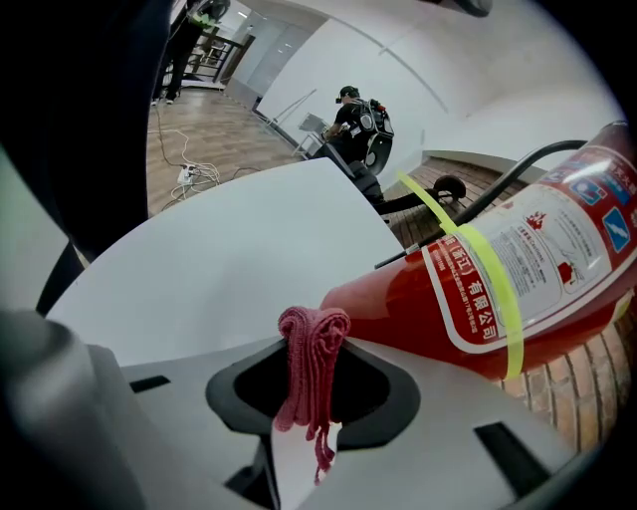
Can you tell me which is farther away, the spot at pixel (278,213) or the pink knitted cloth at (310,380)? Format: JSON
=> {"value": "spot at pixel (278,213)"}
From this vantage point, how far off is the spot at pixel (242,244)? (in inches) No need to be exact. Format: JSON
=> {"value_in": 5}
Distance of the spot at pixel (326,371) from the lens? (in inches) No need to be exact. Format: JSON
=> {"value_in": 3}
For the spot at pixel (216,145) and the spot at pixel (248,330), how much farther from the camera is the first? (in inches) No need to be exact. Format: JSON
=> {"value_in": 40}
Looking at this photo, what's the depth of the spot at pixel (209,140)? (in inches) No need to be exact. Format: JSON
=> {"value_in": 43}
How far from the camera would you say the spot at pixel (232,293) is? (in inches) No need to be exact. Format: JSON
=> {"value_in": 4}
